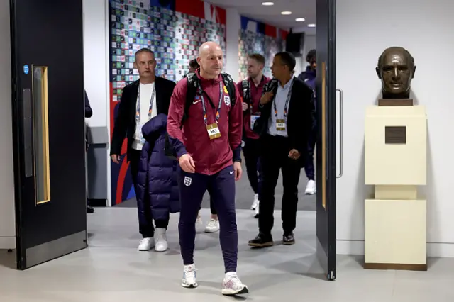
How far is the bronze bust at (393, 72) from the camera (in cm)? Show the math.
Edges: (395, 46), (395, 98)
True size ≈ 37.9 cm
Apparent size = 98 − 46 = 52 px
Focal length ≈ 750 px
Distance = focal length × true size / apparent size = 750 × 37.9 / 52 = 546.6 cm
